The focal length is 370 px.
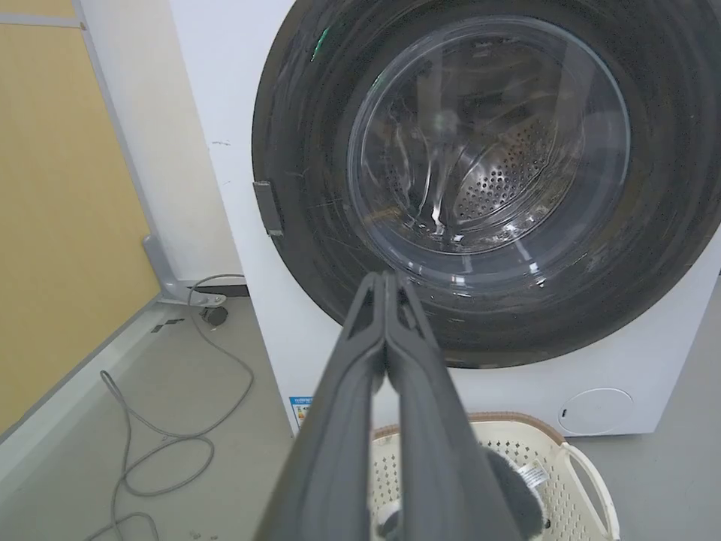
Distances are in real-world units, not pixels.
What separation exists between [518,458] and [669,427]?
0.344 meters

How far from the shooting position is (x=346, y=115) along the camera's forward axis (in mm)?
382

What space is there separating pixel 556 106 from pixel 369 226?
251 millimetres

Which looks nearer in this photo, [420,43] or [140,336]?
[420,43]

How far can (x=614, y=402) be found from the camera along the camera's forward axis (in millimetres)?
537

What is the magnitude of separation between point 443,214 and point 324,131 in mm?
185

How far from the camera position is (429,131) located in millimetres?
421

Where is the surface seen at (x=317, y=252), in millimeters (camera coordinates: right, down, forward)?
(-52, -21, 443)

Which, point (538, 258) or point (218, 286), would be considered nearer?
point (538, 258)

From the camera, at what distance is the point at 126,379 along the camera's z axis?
0.950 meters

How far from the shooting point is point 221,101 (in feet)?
1.294

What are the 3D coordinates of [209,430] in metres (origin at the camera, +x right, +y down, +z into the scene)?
(-0.304, 0.323, 0.767)

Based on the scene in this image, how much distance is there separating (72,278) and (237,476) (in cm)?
59.9

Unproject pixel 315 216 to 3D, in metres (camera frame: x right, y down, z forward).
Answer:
(-0.052, -0.061, 0.427)

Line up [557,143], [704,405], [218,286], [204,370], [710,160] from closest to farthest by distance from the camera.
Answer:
[710,160]
[557,143]
[704,405]
[204,370]
[218,286]

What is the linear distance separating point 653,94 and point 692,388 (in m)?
0.651

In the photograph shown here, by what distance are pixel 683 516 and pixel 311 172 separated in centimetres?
70.4

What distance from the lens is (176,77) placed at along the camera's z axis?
0.910 metres

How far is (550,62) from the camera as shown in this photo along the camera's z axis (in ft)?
1.127

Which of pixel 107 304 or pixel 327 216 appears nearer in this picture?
pixel 327 216

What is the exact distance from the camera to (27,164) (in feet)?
2.518

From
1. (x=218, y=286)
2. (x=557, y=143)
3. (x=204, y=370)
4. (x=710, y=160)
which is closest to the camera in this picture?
(x=710, y=160)

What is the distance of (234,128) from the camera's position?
40.6 centimetres
